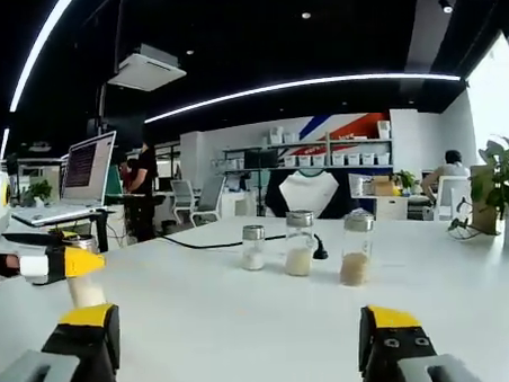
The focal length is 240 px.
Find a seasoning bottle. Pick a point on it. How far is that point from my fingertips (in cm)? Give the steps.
Where the fingertips would meet: at (258, 298), depth ≈ 12.8 cm
Seasoning bottle: at (301, 239), depth ≈ 41.8 cm
Ahead = object depth - fingertip depth = 41.8 - 12.8 = 29.0 cm
Right of the fingertips ≈ 10.2 cm
Down from the fingertips ≈ 1.3 cm
Straight-line distance = sqrt(ahead^2 + right^2 + down^2) = sqrt(29.0^2 + 10.2^2 + 1.3^2) = 30.8 cm
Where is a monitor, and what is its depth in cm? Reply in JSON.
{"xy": [88, 158], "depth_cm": 70.3}
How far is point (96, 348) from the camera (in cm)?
6.3
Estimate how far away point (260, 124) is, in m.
5.554
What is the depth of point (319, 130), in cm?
499.8
